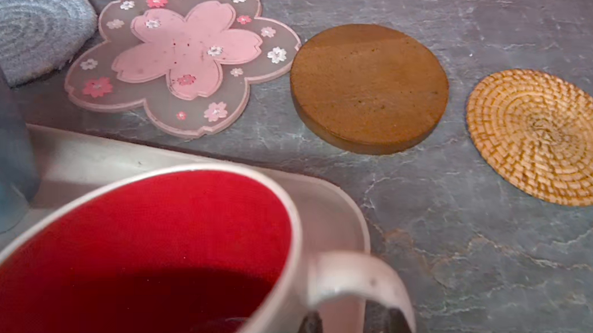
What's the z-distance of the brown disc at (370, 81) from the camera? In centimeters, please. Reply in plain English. The z-distance from the camera to the brown disc at (370, 81) is 26.5 cm.
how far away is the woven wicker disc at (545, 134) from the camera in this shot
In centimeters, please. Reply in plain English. The camera is separated from the woven wicker disc at (545, 134) by 25.8 cm.
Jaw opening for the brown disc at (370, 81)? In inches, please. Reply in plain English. The span of the brown disc at (370, 81) from edge to edge is 4.2 in.
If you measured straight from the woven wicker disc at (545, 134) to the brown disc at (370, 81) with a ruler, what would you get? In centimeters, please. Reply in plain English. The segment joining the woven wicker disc at (545, 134) and the brown disc at (370, 81) has a length of 12.2 cm.
